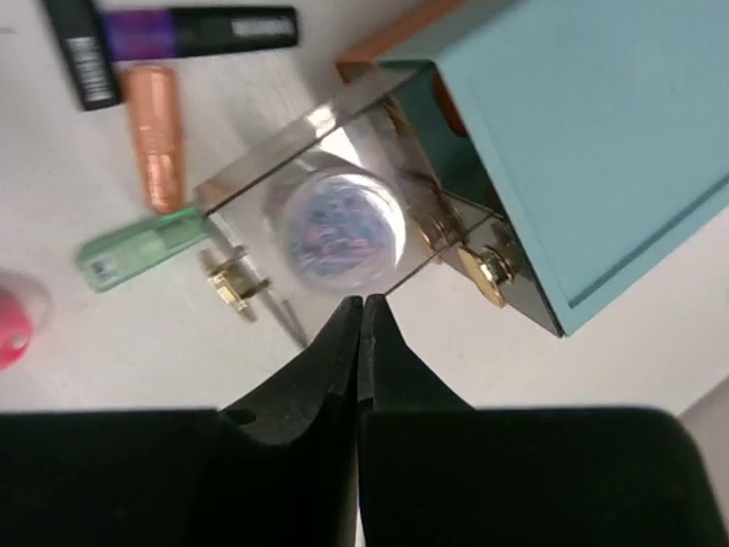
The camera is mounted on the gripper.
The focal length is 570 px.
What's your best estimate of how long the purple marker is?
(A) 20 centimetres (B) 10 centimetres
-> (B)
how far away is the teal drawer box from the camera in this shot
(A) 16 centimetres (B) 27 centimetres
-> (B)
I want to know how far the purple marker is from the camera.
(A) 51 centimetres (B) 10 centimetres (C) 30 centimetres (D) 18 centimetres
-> (C)
